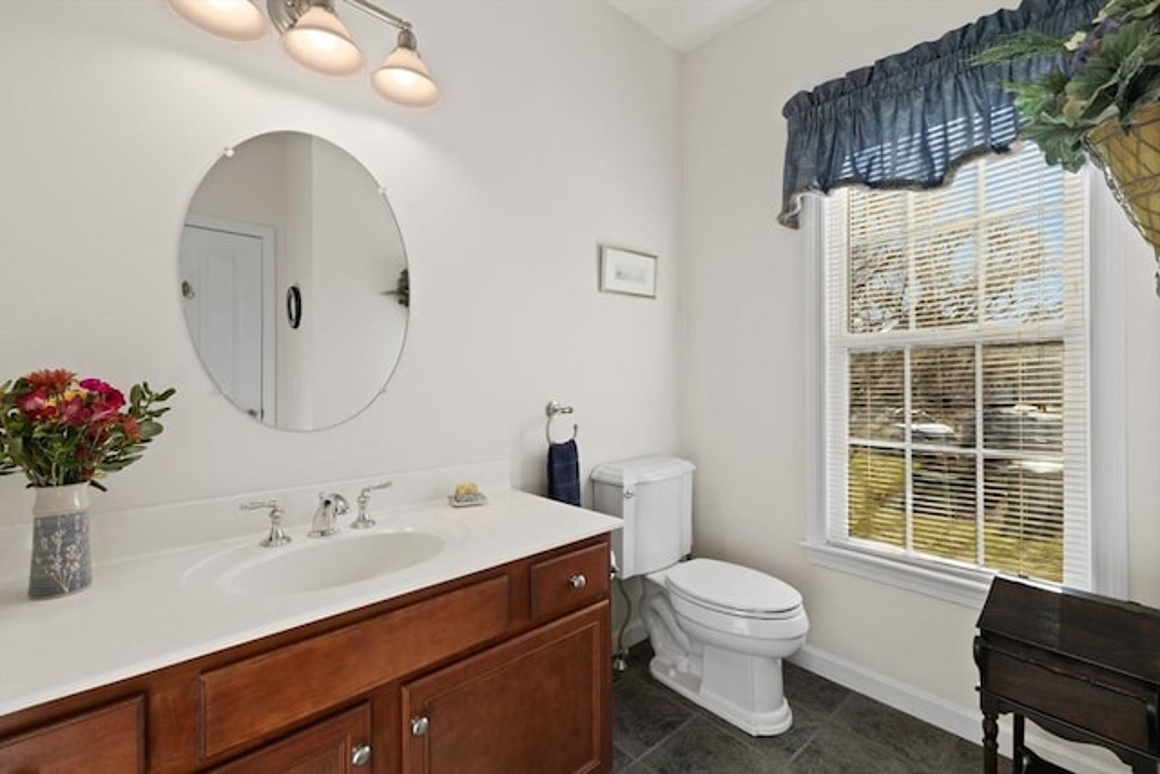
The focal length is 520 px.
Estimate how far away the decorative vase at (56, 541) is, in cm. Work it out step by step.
Edge pixels: (55, 486), (60, 597)
True size ≈ 21.0 cm
Size in pixels = √((60 - 55)² + (597 - 486)²) = 111 px
Distance from the camera = focal length · true size / size in pixels = 520 · 21.0 / 111 = 98.4 cm
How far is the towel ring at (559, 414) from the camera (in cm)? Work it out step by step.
Edge pixels: (550, 400), (550, 445)
True size ≈ 18.0 cm
Size in pixels = 445 - 400 = 45 px
Distance from the camera = focal length · true size / size in pixels = 520 · 18.0 / 45 = 208.0 cm
